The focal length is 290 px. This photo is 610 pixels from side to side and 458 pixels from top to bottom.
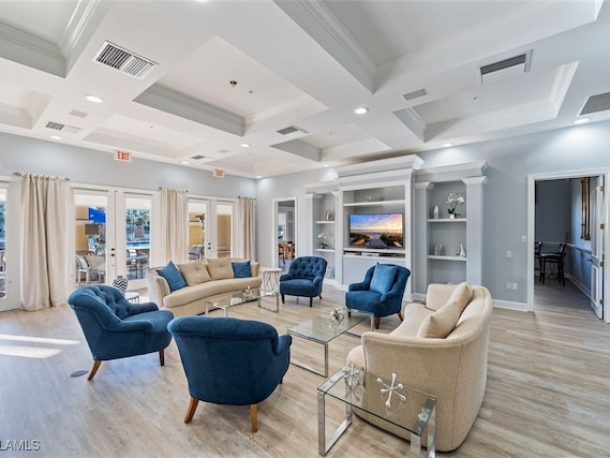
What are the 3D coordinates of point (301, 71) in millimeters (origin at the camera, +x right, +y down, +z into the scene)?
(-30, -1559, 2846)

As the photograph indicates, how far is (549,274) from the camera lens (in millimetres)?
8072

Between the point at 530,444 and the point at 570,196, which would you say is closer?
the point at 530,444

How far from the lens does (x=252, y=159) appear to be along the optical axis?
7812 millimetres

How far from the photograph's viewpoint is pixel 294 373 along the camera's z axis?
289cm

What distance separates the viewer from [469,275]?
5160 mm

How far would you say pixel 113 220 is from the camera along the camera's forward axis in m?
6.21

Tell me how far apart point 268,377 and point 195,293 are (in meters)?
2.94

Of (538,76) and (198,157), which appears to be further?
(198,157)

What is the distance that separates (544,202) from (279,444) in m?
10.1

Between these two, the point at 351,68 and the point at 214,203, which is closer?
the point at 351,68

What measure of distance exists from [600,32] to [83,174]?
7671mm

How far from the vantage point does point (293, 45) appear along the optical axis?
2.45 meters

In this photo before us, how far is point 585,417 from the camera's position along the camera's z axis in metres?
2.18

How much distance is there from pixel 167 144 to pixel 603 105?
7.40 m

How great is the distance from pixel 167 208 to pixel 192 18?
5.45 m

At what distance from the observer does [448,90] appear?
3243 mm

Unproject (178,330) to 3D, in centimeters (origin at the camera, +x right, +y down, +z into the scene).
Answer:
(-87, 70, 200)

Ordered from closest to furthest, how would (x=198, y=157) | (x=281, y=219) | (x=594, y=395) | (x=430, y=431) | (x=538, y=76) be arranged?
1. (x=430, y=431)
2. (x=594, y=395)
3. (x=538, y=76)
4. (x=198, y=157)
5. (x=281, y=219)

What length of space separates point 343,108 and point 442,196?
323cm

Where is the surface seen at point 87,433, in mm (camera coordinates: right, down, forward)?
(-1548, 1457, 2070)

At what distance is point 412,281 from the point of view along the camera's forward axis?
5.67 meters

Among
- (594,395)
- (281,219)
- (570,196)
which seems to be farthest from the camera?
(281,219)
